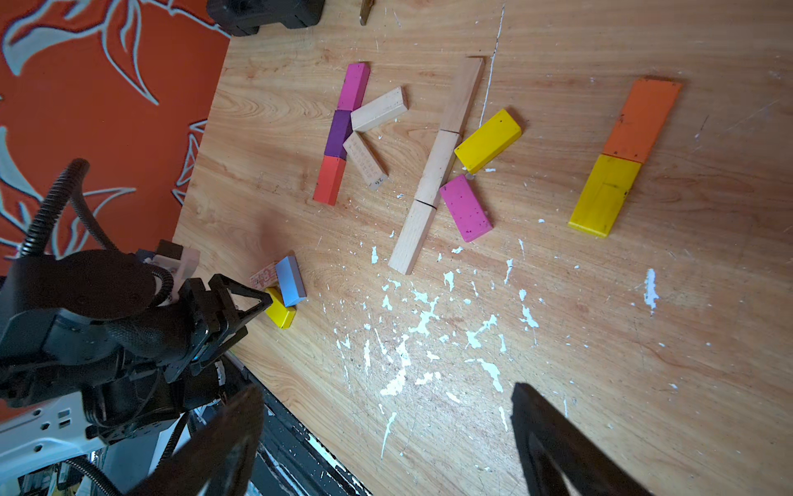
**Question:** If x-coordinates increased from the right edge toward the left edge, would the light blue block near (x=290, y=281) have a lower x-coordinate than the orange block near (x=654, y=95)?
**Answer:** no

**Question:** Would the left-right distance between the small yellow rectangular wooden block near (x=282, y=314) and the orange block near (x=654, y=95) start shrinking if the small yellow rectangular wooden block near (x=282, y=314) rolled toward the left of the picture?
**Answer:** no

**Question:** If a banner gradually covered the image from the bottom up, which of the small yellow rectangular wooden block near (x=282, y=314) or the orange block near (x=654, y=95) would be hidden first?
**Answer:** the small yellow rectangular wooden block

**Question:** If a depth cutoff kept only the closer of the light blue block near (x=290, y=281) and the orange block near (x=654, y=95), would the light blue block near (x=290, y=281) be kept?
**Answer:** no

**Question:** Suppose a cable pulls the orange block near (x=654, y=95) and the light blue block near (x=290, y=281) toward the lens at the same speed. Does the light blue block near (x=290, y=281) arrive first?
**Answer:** no

